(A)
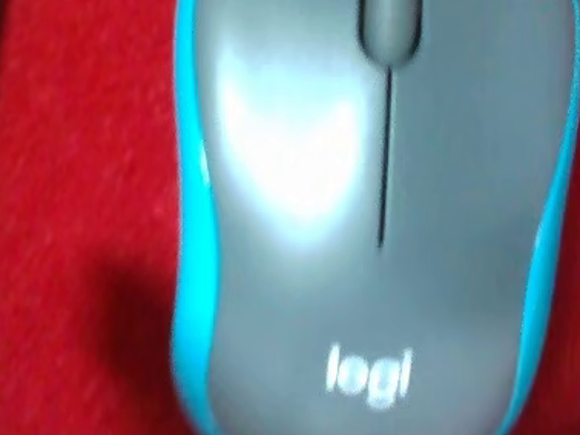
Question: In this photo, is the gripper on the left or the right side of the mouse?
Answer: left

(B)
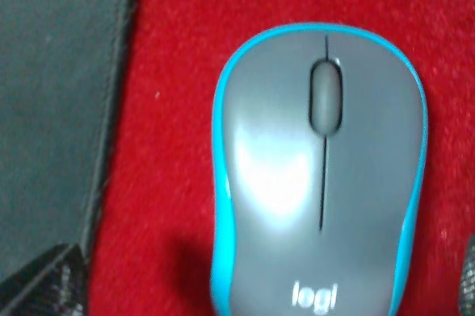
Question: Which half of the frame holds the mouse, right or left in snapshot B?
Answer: right

